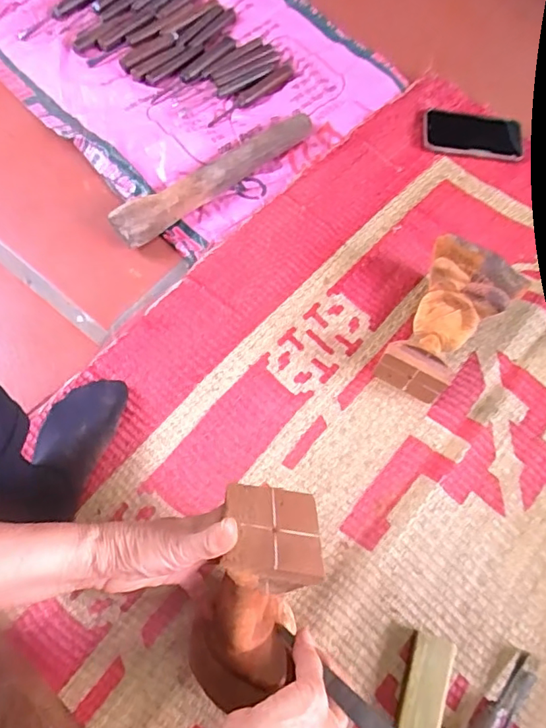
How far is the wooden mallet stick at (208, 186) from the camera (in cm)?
73.2
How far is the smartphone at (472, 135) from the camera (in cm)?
78.3
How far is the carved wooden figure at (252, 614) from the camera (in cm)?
44.2
